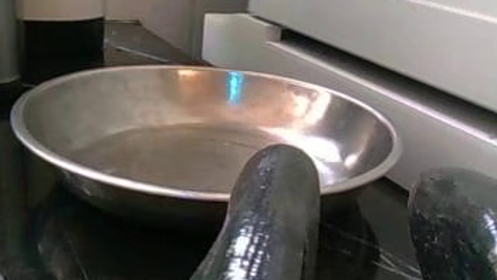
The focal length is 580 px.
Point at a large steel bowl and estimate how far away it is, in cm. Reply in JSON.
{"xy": [155, 141], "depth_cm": 32.1}
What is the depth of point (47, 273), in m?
0.213
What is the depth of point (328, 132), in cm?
33.5
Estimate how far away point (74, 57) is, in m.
0.478
